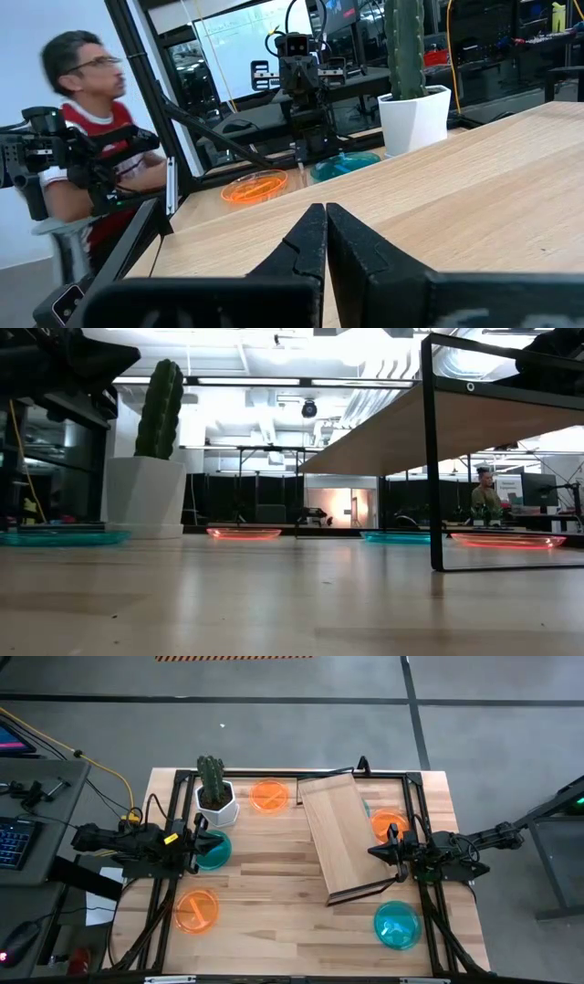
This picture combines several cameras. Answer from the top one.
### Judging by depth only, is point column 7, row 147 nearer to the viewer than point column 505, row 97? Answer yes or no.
yes

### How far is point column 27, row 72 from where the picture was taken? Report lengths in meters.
Around 2.1 metres.

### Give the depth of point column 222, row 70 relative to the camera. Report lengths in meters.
About 3.6 metres from the camera.

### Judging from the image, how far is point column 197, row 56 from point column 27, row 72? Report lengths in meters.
Somewhere around 1.8 metres.

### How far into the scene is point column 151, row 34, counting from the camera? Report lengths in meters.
I'd say 3.6 metres.

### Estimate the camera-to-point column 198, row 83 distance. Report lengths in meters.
The camera is 3.7 metres from point column 198, row 83.

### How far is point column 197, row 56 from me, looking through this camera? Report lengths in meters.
Depth: 3.6 metres.

